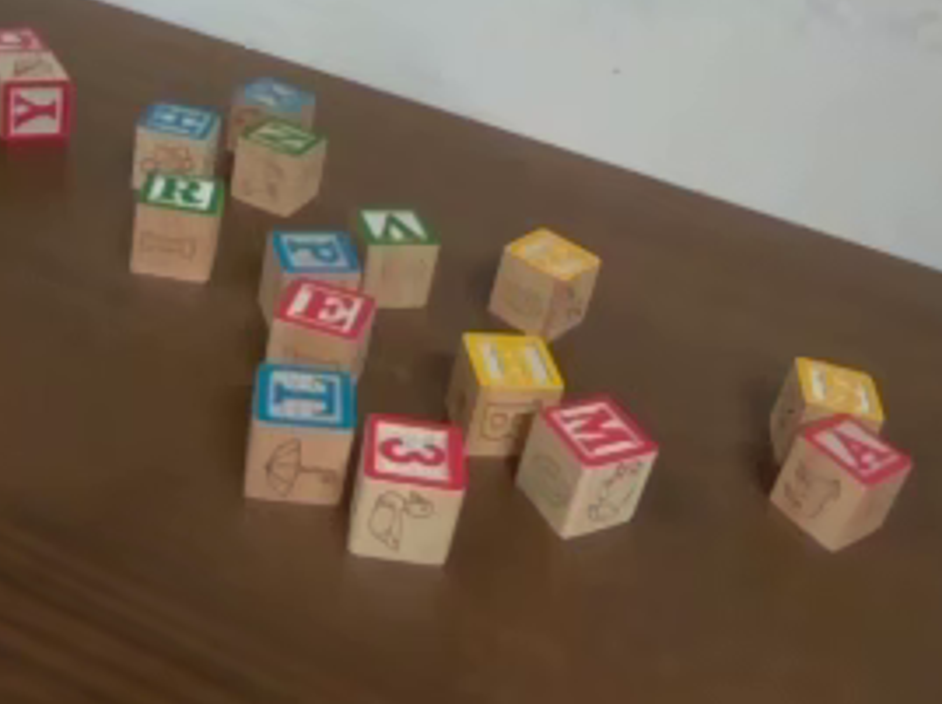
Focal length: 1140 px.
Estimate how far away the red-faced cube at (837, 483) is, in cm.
39.3
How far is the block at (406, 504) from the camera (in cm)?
33.4
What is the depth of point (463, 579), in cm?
33.9
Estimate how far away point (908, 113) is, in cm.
57.4
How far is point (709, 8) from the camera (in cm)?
58.3
